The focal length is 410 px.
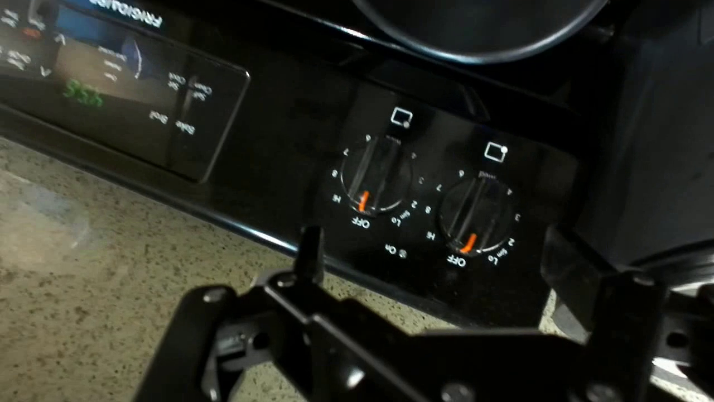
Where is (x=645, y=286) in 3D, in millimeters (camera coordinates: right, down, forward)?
(79, 23, 113)

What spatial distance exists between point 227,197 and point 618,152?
0.928ft

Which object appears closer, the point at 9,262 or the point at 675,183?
the point at 675,183

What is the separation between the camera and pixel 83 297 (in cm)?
38.7

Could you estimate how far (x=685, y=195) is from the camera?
214 millimetres

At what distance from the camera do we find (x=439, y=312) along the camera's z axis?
0.957 ft

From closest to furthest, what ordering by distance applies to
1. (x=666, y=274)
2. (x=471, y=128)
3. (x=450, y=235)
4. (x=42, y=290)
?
1. (x=666, y=274)
2. (x=450, y=235)
3. (x=471, y=128)
4. (x=42, y=290)

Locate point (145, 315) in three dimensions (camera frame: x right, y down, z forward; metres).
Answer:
(-0.200, 0.106, 0.384)

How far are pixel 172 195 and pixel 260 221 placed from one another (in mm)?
72

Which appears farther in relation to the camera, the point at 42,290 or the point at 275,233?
the point at 42,290

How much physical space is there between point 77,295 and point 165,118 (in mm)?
205

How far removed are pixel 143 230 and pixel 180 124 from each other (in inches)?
5.87

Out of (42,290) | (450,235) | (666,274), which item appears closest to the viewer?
(666,274)

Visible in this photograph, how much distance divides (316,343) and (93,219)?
0.405 m

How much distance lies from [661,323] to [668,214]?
0.534 ft

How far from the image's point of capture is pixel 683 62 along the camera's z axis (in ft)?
0.843

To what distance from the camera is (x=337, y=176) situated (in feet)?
0.995

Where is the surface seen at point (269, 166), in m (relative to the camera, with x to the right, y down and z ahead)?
(-0.067, -0.027, 0.308)

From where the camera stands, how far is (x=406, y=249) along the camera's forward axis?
295 mm

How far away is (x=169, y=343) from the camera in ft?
0.300

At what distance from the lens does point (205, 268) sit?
0.400 m

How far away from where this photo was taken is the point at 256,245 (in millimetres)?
410

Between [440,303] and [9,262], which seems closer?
[440,303]
